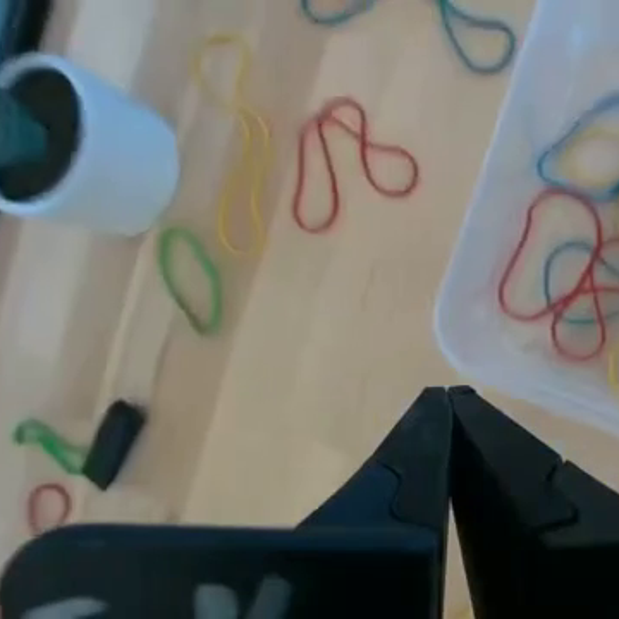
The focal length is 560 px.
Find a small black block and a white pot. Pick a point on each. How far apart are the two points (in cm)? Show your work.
Small black block: at (122, 423), depth ≈ 35.8 cm
White pot: at (110, 195), depth ≈ 32.9 cm
Offset across the image ≈ 14.2 cm
Depth offset = 35.8 − 32.9 = 2.9 cm
Straight-line distance = √(offset across the image² + depth offset²) = √(14.2² + 2.9²) = 14.5 cm
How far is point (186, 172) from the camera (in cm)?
36.7
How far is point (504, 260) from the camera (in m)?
0.293
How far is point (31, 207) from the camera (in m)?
0.312
